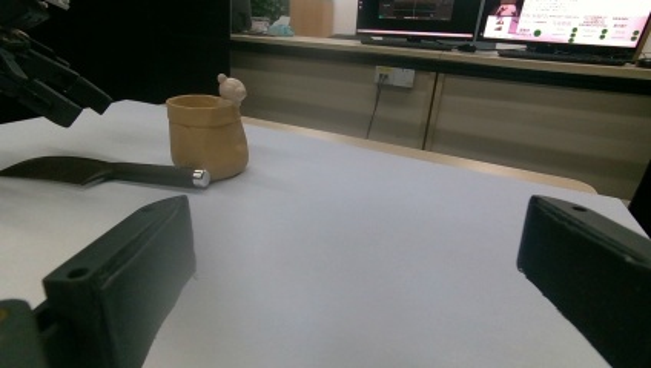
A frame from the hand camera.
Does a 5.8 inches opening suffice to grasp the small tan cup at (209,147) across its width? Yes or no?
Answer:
yes
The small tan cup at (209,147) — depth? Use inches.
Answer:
13 inches
